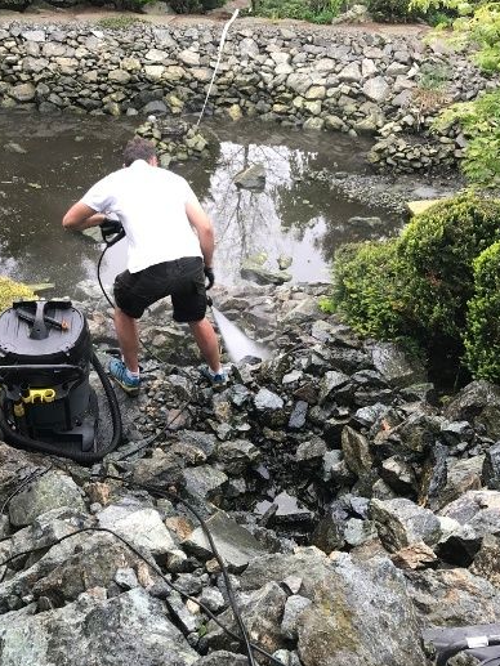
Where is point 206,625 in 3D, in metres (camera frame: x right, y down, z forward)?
(-0.15, 0.98, 2.44)

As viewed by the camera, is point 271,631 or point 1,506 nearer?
point 271,631

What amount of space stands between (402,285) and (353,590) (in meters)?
3.10

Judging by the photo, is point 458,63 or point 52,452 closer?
point 52,452

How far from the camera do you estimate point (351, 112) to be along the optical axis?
37.4 ft

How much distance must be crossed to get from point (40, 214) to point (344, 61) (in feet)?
20.1

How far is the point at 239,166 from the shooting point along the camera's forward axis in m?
10.3

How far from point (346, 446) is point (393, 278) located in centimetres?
156

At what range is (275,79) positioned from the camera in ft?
39.0

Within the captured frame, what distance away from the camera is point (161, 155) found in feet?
33.7

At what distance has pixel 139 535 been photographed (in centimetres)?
288

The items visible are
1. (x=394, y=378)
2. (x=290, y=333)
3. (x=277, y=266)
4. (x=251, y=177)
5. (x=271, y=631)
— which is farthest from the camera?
(x=251, y=177)

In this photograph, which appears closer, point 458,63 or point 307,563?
point 307,563

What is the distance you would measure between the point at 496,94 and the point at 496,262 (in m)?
2.43

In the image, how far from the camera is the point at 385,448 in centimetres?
409

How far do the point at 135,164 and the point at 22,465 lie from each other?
6.39 ft

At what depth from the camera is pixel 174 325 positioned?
6014 millimetres

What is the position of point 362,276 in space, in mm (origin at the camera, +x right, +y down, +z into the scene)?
(888, -449, 5616)

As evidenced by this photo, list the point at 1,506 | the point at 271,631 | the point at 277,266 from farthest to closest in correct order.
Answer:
the point at 277,266 → the point at 1,506 → the point at 271,631

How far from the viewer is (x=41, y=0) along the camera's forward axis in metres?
13.5

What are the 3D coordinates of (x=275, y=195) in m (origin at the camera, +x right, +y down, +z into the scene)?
(0.34, -1.87, 9.57)

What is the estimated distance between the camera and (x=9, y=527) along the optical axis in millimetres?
3210

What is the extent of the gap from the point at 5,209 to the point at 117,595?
7.28 m
